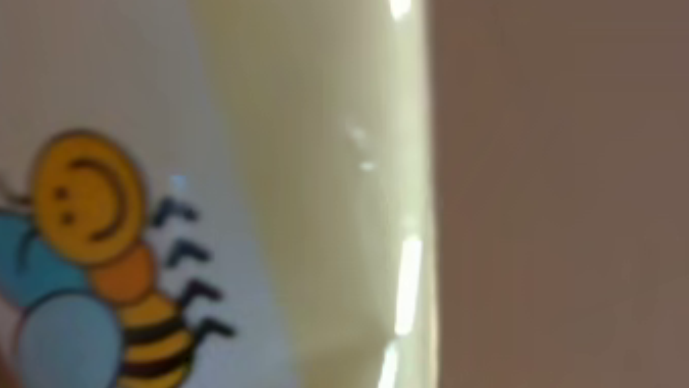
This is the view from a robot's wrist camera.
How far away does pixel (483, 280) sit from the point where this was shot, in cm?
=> 37.1 centimeters
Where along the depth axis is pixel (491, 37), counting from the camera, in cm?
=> 33.4 centimeters
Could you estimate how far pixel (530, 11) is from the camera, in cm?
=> 33.6 centimeters
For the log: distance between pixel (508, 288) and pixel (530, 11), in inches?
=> 5.9 inches
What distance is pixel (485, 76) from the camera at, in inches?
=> 13.4 inches
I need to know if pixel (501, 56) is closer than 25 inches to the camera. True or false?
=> true
